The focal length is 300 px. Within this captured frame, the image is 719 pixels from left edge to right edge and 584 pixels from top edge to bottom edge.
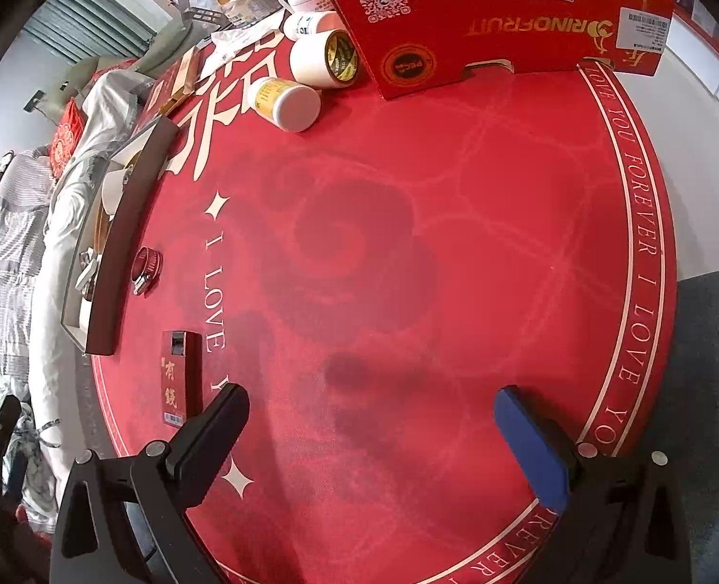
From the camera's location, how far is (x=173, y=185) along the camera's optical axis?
243 mm

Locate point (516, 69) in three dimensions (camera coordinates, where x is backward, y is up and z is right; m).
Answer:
(-0.134, 0.149, 0.102)

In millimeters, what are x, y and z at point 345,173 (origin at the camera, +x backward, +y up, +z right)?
(-162, 69, -9)

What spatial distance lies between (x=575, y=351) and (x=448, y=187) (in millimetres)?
99

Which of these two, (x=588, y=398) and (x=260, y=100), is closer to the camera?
(x=588, y=398)

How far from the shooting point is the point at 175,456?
61mm

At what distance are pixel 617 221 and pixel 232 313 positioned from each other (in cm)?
22.1

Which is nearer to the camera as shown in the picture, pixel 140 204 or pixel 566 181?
pixel 566 181

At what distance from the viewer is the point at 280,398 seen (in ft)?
0.476

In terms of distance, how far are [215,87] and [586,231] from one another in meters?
0.417

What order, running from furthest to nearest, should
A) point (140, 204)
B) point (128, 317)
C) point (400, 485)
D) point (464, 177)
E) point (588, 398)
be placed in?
point (140, 204), point (128, 317), point (464, 177), point (400, 485), point (588, 398)

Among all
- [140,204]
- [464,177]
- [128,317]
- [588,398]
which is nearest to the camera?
[588,398]

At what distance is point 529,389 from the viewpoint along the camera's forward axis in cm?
10.5

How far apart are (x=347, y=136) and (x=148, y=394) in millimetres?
251

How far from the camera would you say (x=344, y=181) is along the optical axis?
0.161m

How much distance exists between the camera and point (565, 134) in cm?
11.9

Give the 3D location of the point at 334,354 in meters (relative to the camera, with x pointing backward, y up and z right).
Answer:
(-0.140, -0.030, -0.012)

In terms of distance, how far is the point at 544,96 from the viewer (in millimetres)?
128

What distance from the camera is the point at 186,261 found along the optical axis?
201 millimetres

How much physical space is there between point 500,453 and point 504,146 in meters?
0.152

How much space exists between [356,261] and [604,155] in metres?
0.155

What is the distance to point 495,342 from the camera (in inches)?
4.52
